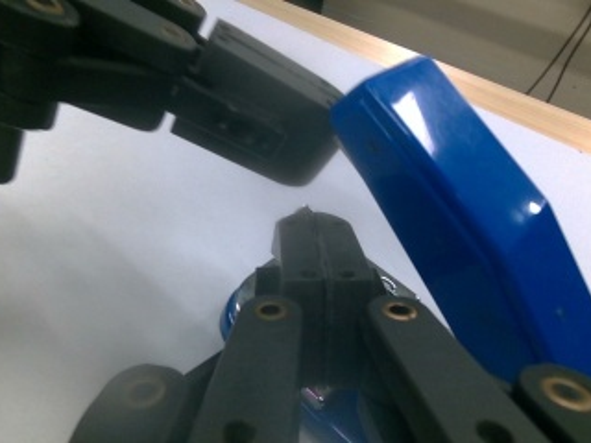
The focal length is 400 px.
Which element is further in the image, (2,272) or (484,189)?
(2,272)

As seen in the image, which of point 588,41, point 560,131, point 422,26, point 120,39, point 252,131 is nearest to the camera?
point 120,39

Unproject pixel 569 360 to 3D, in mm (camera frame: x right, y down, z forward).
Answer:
(51, 26, 76)

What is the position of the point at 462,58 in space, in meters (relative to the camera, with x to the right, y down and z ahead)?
(0.511, -0.502, 1.251)

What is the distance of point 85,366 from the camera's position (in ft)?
0.42

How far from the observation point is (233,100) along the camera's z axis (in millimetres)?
85

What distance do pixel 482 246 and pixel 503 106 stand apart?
296mm

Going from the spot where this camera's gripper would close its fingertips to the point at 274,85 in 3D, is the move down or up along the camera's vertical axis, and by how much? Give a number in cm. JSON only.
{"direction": "up", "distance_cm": 3.5}

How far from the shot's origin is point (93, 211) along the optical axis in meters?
0.17

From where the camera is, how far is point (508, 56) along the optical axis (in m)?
1.18

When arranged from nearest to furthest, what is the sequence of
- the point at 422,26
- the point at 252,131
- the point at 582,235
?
the point at 252,131
the point at 582,235
the point at 422,26

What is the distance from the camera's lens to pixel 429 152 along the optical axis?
7.8cm

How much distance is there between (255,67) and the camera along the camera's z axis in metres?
0.08

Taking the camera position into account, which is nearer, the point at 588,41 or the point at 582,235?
the point at 582,235

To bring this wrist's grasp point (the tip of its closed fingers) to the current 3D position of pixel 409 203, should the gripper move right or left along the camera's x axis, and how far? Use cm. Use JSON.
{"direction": "right", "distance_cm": 2.0}

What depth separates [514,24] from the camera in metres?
1.13

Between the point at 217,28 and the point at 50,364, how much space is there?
0.12 m

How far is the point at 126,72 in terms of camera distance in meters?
0.07

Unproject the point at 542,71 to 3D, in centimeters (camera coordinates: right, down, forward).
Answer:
(69.1, -42.3, 115.2)

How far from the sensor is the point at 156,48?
70mm

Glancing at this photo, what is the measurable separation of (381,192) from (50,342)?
0.12 m

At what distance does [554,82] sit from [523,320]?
1333 millimetres

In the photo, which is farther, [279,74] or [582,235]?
[582,235]

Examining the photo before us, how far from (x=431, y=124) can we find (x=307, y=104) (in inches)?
1.02

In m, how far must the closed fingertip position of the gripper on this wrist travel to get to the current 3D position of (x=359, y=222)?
0.08

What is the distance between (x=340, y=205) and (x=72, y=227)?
120mm

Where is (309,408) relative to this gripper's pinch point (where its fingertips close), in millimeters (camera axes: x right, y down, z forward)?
(0, 47, 1)
